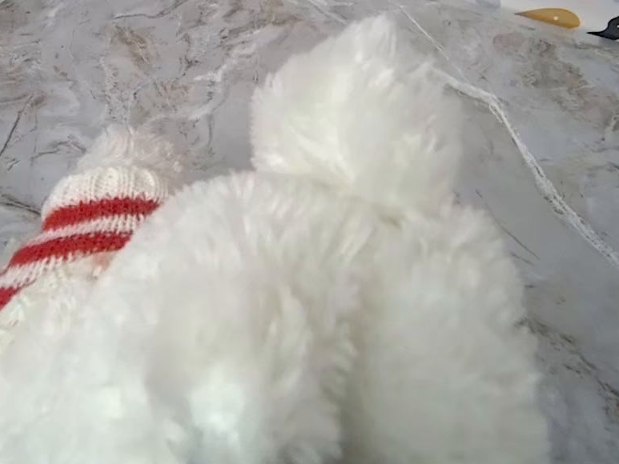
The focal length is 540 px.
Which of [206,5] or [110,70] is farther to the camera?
[206,5]

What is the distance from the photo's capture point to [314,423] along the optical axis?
0.080 m

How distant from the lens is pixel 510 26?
20.90 inches

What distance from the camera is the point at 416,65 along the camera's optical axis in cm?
11.5

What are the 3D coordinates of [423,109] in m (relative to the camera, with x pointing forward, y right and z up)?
(0.113, 0.023, 0.024)

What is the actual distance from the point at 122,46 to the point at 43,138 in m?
0.121

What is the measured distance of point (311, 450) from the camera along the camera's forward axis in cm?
7.8

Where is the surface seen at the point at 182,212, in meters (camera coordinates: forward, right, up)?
(0.107, -0.026, 0.004)

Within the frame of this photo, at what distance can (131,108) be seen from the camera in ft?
1.464

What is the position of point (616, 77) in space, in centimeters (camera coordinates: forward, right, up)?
(49.7, 26.8, 13.1)

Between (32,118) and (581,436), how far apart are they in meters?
0.437

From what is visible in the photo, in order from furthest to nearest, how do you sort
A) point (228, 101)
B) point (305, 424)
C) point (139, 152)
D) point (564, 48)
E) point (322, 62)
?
point (564, 48) → point (228, 101) → point (139, 152) → point (322, 62) → point (305, 424)

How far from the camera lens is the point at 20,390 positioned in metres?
0.133

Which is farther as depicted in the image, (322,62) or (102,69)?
(102,69)

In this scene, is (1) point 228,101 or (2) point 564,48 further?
(2) point 564,48

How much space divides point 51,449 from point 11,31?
0.502 meters

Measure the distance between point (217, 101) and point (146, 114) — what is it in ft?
0.204

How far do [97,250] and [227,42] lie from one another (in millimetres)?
380

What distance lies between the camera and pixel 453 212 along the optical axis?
11.5 centimetres

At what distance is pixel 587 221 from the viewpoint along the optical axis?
0.415 meters

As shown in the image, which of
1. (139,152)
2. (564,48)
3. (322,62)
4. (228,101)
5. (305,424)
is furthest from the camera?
(564,48)

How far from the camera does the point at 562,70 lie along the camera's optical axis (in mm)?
499

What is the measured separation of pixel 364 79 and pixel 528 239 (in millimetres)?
324
